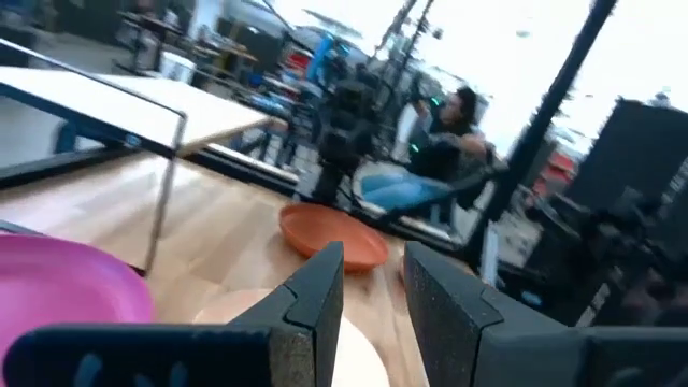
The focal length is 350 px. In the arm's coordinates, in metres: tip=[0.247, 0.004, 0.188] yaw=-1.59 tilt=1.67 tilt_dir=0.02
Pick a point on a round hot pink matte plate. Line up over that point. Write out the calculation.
Round hot pink matte plate: pixel (68, 284)
Spot straight below the gripper: below the image
Error right in the image ~ -0.208 m
Error up in the image ~ 0.183 m
Image right, in the arm's axes = (cos(yaw), sin(yaw)) = (cos(-1.59), sin(-1.59)) = (-0.019, -1.000)
Image up, in the arm's axes = (-sin(yaw), cos(yaw)) = (1.000, -0.019)
Move = error right * image right + error up * image up = -0.208 * (-0.019, -1.000) + 0.183 * (1.000, -0.019) = (0.187, 0.205) m
New position = tip + move = (0.247, 0.004) + (0.187, 0.205) = (0.434, 0.209) m
Distance to move = sqrt(0.187**2 + 0.205**2) = 0.277 m
Lined up already (within 0.02 m)? 0.277 >= 0.02, so no
